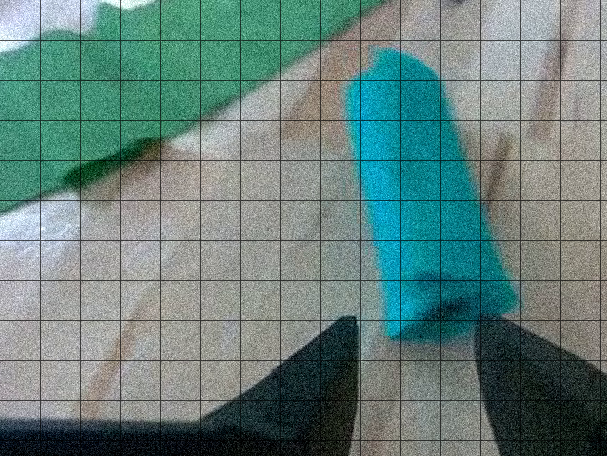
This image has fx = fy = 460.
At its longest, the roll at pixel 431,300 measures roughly 10.8 cm.
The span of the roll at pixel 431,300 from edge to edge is 3.9 cm.
